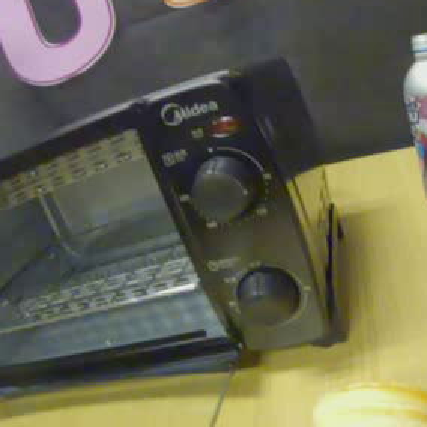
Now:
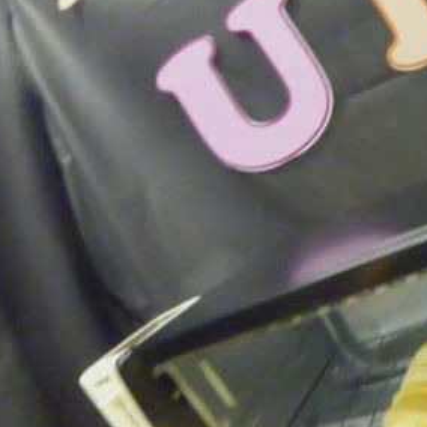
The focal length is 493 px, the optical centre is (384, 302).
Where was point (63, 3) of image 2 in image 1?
out of view
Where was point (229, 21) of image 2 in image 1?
out of view
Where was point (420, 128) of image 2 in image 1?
[176, 58]
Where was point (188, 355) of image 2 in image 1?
out of view
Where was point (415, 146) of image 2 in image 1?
[170, 74]
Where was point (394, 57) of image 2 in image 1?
out of view
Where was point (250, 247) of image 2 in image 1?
hidden
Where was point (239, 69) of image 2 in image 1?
out of view
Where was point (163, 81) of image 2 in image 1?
out of view
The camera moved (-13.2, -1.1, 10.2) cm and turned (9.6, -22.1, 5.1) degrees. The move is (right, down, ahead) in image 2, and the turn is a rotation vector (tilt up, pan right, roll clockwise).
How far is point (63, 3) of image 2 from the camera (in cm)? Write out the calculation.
Match in image 1: out of view, so can't triangulate
Depth by eye ~ 69.5 cm
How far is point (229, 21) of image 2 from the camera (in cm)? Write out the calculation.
Match in image 1: out of view, so can't triangulate
Depth by eye ~ 64.6 cm
